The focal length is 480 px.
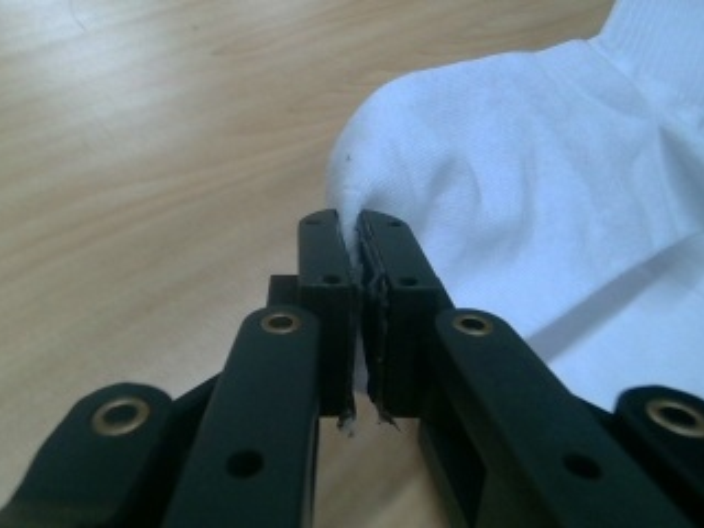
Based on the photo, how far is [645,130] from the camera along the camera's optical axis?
7.27 inches

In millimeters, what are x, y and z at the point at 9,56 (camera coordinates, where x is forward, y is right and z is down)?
(216, -164, -100)

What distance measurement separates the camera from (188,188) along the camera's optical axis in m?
0.194

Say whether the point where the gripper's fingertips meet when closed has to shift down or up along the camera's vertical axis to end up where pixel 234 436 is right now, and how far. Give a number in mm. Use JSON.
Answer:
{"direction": "down", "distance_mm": 18}

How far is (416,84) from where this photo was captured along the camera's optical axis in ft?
0.444

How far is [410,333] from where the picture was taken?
0.278 feet

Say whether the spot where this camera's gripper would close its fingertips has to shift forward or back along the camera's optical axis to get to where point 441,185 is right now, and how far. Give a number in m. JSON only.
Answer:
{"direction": "forward", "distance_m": 0.021}

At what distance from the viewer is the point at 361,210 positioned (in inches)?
4.47

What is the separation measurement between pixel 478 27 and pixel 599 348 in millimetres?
209

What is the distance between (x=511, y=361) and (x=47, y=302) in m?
0.155

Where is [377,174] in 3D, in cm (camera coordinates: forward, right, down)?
(11.7, 0.6, -2.2)

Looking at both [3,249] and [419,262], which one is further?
[3,249]

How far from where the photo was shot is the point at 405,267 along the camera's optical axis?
0.089 metres

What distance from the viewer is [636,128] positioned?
18.4 centimetres

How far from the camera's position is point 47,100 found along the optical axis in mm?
205

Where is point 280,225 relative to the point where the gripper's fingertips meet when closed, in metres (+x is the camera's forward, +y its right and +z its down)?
(0.081, -0.031, -0.018)

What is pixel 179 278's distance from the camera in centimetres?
17.1

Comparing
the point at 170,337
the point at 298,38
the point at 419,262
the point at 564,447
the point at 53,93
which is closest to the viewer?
the point at 564,447

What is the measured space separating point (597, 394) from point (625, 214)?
65 millimetres

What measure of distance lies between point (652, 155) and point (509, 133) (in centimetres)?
7.0

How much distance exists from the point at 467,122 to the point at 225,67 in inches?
5.81

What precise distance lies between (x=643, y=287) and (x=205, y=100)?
20.9 cm

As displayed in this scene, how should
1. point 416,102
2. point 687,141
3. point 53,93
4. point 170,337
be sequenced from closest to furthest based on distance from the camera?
point 416,102
point 170,337
point 687,141
point 53,93

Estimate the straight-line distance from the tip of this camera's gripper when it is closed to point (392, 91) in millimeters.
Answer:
53

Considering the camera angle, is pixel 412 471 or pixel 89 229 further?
pixel 89 229

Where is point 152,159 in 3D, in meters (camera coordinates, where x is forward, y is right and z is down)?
(0.198, -0.085, -0.045)

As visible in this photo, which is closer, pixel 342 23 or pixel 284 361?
pixel 284 361
